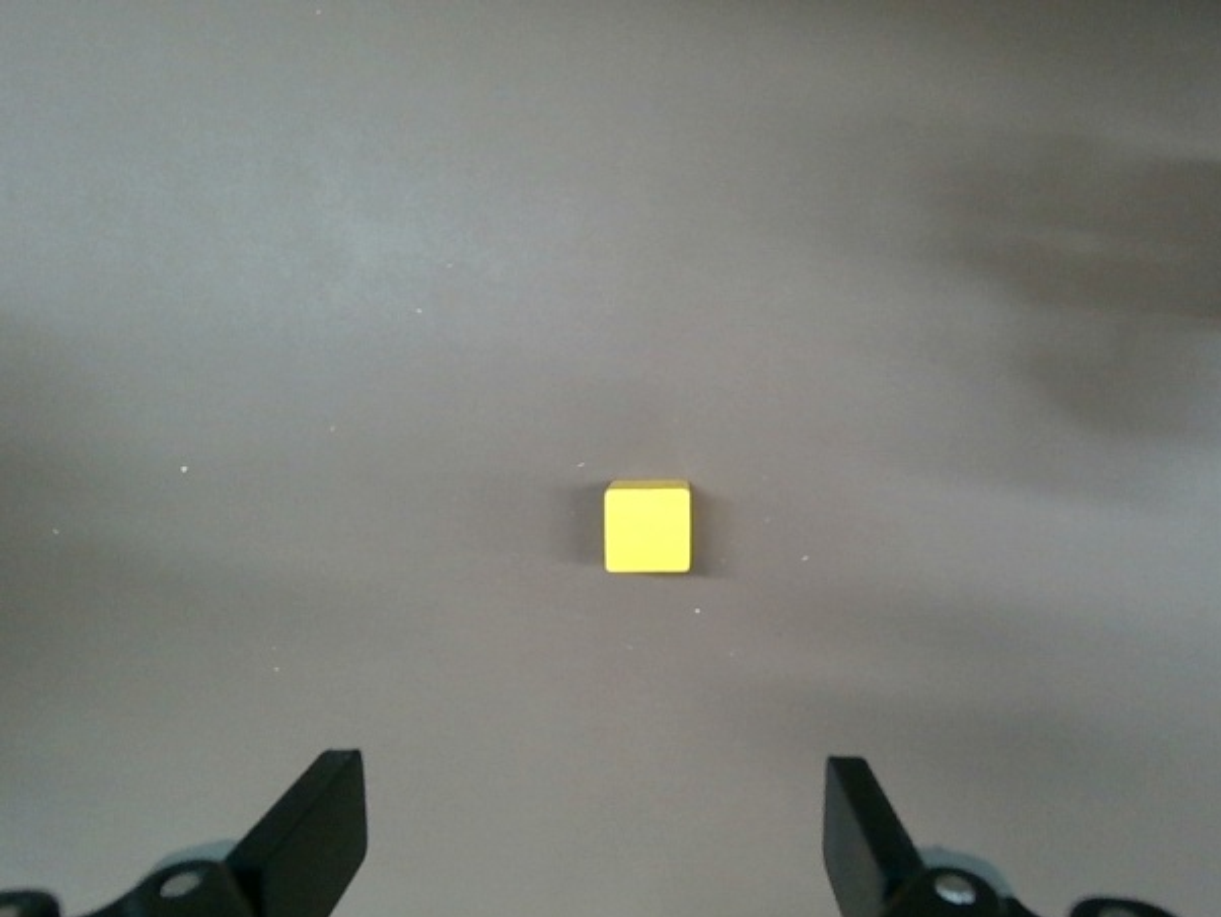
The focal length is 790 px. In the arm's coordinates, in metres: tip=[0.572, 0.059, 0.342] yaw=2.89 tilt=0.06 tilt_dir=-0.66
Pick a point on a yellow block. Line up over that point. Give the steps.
Yellow block: at (645, 512)
Going straight down, the gripper lands at: (659, 544)
Gap right in the image ≈ -0.007 m
Gap up in the image ≈ 0.019 m
Image right, in the arm's axes = (cos(yaw), sin(yaw)) = (cos(2.89), sin(2.89)) = (-0.969, 0.249)
Image up, in the arm's axes = (-sin(yaw), cos(yaw)) = (-0.249, -0.969)
Move = gap right × image right + gap up × image up = -0.007 × (-0.969, 0.249) + 0.019 × (-0.249, -0.969) = (0.002, -0.020) m
New position = tip + move = (0.572, 0.059) + (0.002, -0.020) = (0.574, 0.039) m
Length of the move = √(0.002² + (-0.020)²) = 0.02010 m
Already lined up (within 0.02 m)? 0.02010 ≥ 0.02, so no
